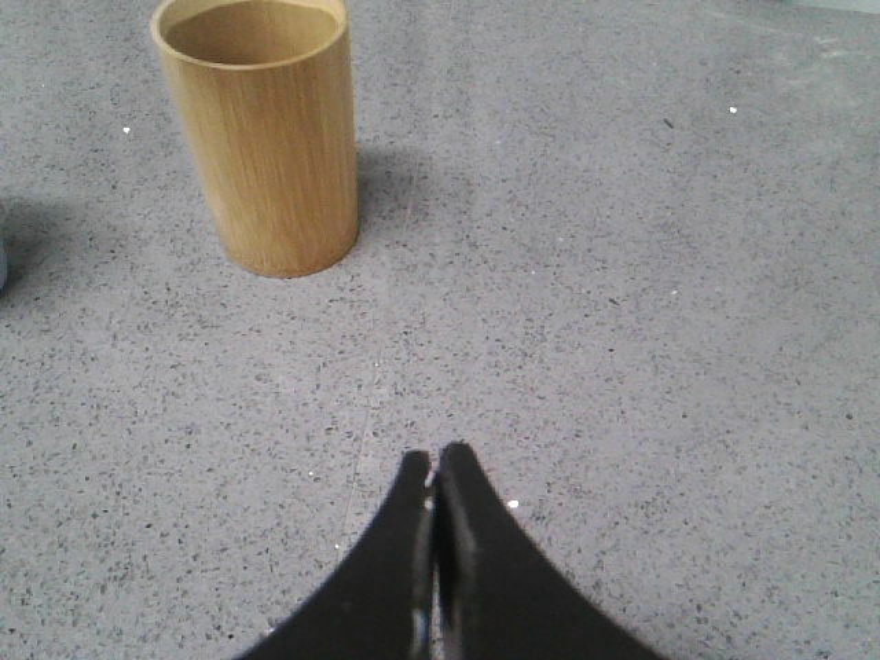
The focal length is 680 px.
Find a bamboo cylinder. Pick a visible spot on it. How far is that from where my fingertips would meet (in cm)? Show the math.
Where the fingertips would meet: at (452, 499), depth ≈ 11.7 cm
Bamboo cylinder: at (257, 69), depth ≈ 27.0 cm
Forward = object depth - fingertip depth = 27.0 - 11.7 = 15.3 cm
Right of the fingertips ≈ -7.3 cm
Down from the fingertips ≈ -12.9 cm
Distance = sqrt(forward^2 + right^2 + down^2) = sqrt(15.3^2 + (-7.3)^2 + (-12.9)^2) = 21.3 cm
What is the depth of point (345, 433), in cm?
31.6
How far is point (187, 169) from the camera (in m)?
0.420
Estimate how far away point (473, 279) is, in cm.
37.8
